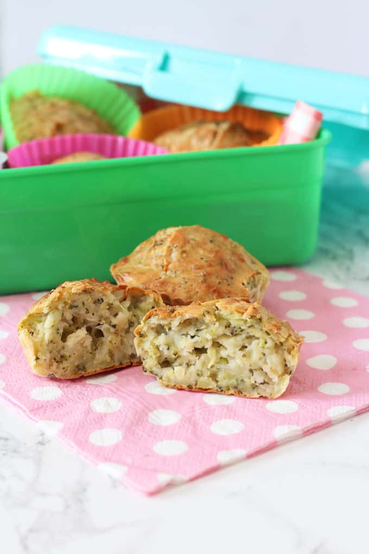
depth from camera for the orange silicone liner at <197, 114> About 604 millimetres
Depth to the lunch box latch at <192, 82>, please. About 546 millimetres
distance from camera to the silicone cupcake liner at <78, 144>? About 550 millimetres
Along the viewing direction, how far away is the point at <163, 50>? About 563 millimetres
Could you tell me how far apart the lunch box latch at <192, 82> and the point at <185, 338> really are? About 174 millimetres
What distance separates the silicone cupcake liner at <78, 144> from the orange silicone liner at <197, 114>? About 80 millimetres
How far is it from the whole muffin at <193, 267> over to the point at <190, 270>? About 2 millimetres
